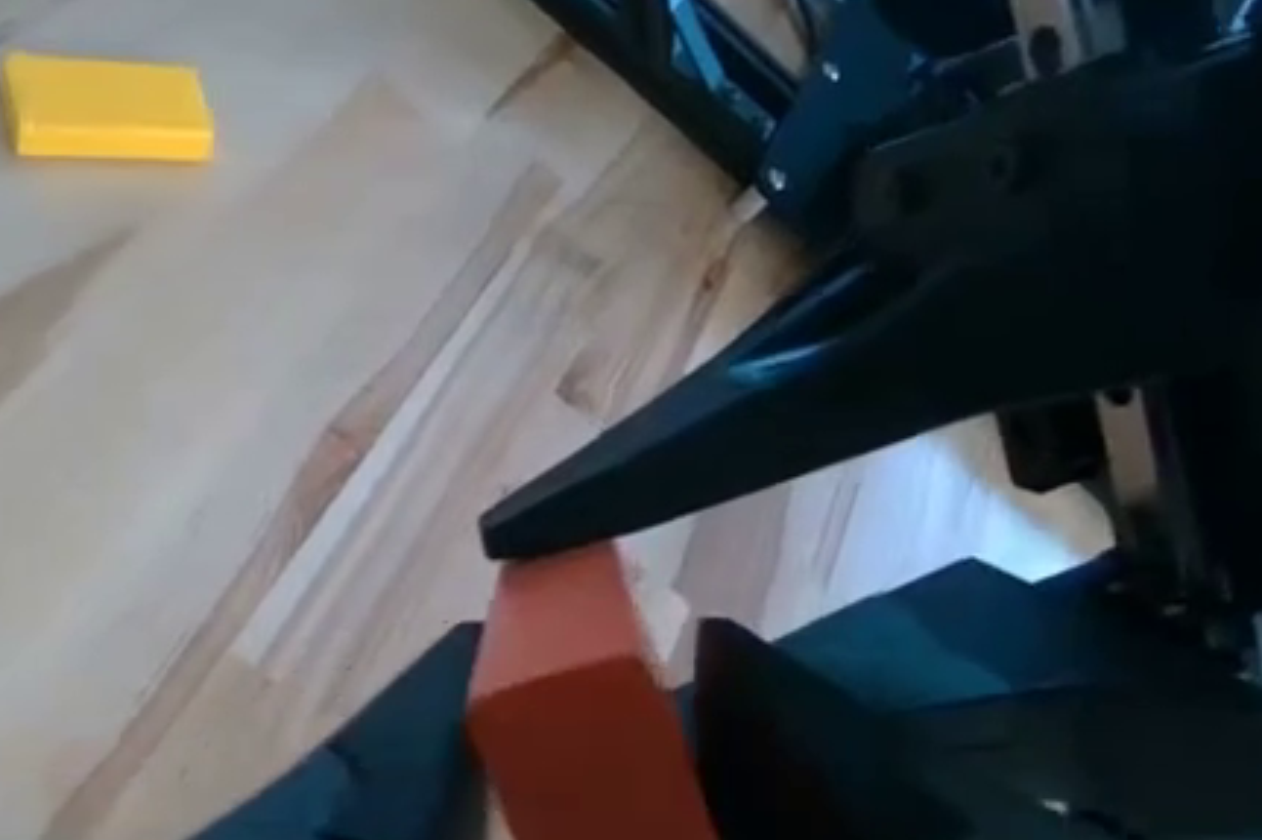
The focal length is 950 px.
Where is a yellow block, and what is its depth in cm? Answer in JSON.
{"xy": [95, 109], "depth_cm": 30.4}
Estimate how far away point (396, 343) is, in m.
0.348
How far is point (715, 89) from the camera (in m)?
0.455
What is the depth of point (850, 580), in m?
0.413
